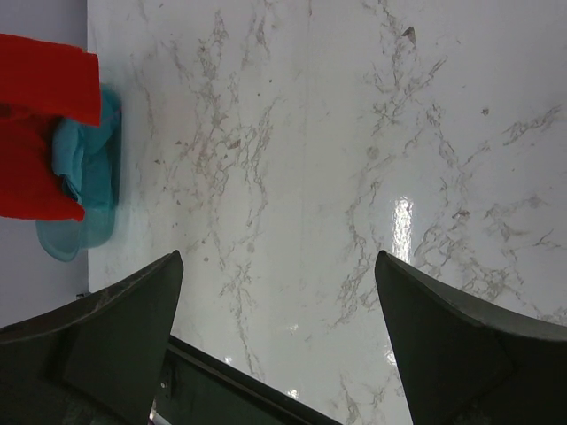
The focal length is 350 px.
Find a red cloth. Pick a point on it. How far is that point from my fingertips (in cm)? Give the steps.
Where the fingertips would meet: pixel (277, 261), depth ≈ 14.9 cm
Red cloth: pixel (48, 79), depth ≈ 44.0 cm
Ahead = object depth − fingertip depth = 44.0 − 14.9 = 29.1 cm
Right of the fingertips ≈ -29.8 cm
Down from the fingertips ≈ -19.3 cm
Total distance = √(ahead² + right² + down²) = √(29.1² + (-29.8)² + (-19.3)²) = 45.9 cm
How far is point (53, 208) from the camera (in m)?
0.533
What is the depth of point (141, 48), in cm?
59.3
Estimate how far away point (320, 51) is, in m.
0.363
